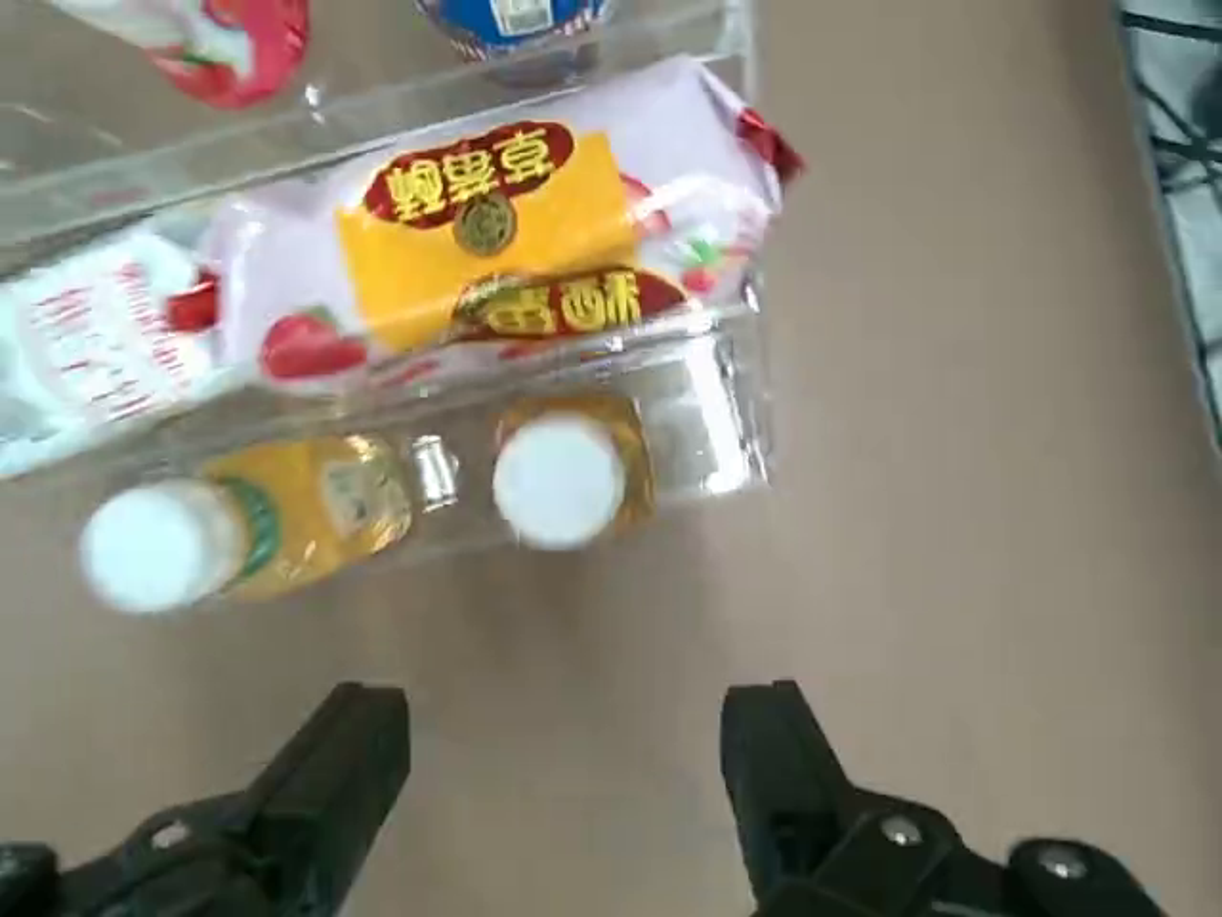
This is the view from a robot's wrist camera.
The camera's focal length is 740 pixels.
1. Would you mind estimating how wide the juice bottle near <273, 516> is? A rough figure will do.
6cm
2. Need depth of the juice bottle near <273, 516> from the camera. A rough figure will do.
27cm
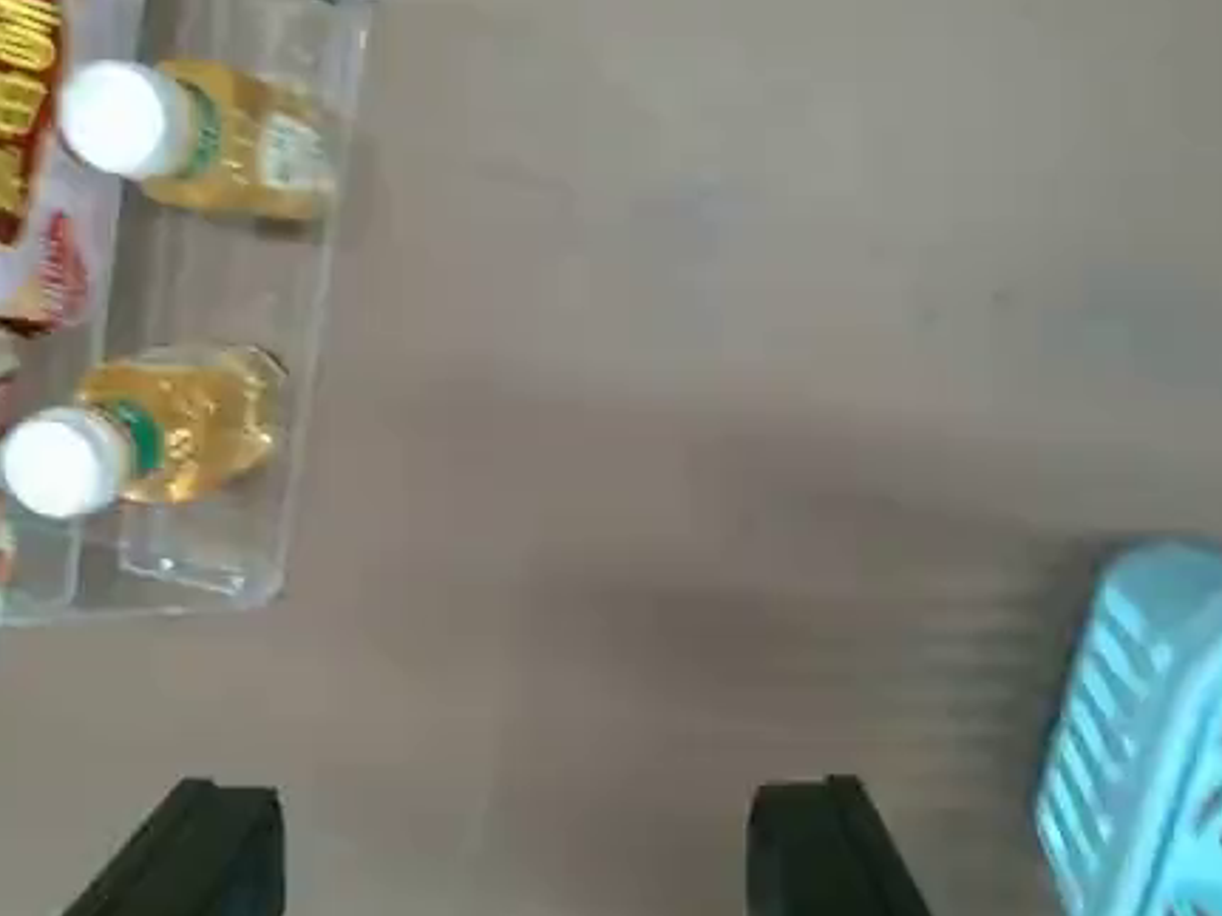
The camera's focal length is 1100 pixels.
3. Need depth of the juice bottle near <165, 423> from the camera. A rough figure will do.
46cm
